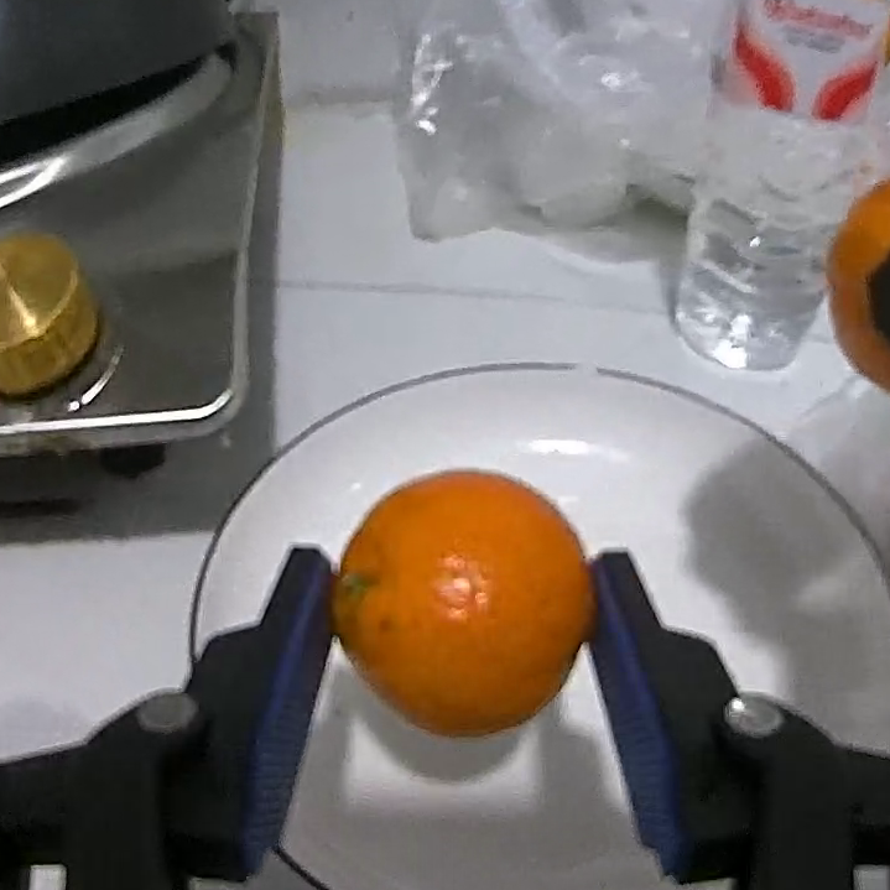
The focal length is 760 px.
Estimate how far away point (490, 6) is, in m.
0.310
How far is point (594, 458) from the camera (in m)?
0.233
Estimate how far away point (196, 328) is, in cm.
19.0
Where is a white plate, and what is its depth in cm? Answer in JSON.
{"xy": [496, 848], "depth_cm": 14.5}
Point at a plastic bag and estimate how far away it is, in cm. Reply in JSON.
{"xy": [572, 10], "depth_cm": 29.9}
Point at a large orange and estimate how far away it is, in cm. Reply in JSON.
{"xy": [462, 586], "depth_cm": 10.3}
